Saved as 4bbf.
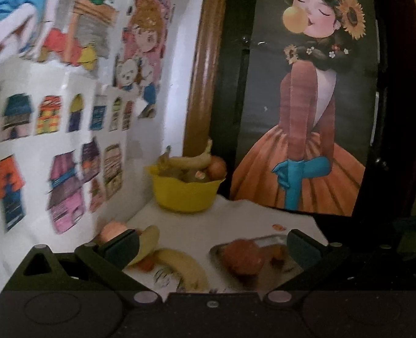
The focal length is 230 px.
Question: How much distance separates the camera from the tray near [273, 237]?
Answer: The camera is 0.490 m from the tray near [273, 237].

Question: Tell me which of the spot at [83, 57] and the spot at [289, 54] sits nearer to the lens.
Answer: Closer: the spot at [83, 57]

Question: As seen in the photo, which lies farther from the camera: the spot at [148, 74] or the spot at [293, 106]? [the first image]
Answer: That would be the spot at [293, 106].

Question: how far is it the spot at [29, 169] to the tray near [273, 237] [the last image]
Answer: That's roughly 0.484 m.

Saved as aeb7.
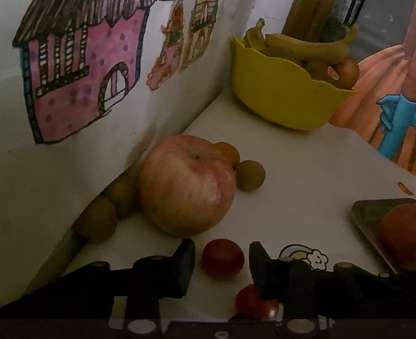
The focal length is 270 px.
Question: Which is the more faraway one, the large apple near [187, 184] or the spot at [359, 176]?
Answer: The spot at [359, 176] is deeper.

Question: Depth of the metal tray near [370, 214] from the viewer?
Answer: It's 0.265 m away.

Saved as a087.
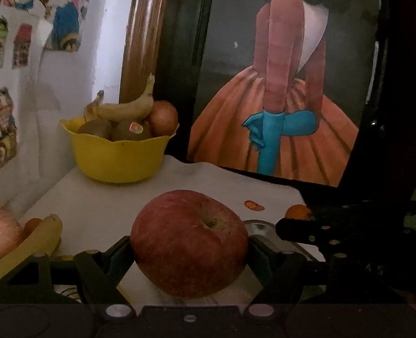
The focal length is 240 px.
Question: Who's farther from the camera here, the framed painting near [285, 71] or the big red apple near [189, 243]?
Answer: The framed painting, it's more distant.

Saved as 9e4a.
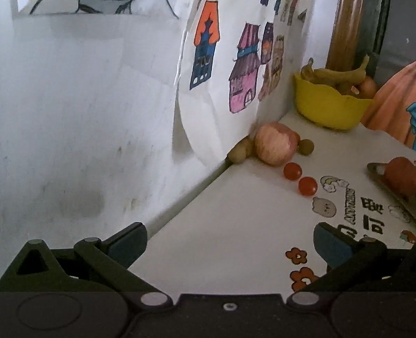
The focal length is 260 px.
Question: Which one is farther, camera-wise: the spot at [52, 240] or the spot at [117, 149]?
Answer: It would be the spot at [117, 149].

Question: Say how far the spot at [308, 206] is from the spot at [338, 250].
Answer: About 0.200 m.

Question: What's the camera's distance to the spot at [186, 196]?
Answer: Depth: 0.287 m.

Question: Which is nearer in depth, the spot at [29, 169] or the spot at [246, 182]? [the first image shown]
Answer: The spot at [29, 169] is in front.

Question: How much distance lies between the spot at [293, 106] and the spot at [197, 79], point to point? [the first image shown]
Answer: Roughly 0.425 m in a straight line.

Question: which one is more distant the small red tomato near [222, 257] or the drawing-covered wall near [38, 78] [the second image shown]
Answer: the small red tomato

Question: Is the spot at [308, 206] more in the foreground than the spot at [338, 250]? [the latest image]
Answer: no

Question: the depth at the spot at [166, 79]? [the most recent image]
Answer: Roughly 0.186 m.

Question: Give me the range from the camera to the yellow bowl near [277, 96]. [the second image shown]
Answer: It's about 0.355 m away.

